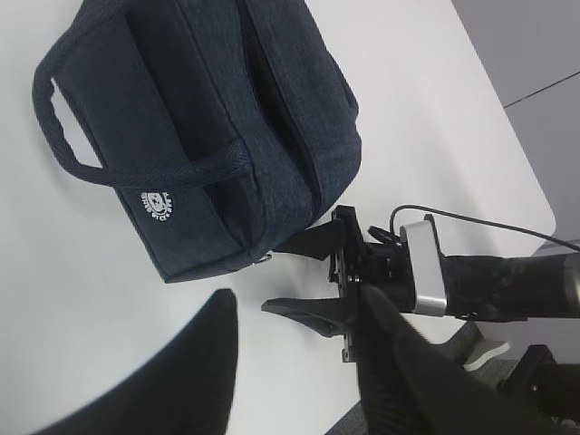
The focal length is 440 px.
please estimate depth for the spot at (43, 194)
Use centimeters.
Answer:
Depth: 36.8 centimeters.
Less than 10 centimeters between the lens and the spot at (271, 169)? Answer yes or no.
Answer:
No
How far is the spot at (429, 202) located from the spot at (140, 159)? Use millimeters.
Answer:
About 434 millimeters, straight-line.
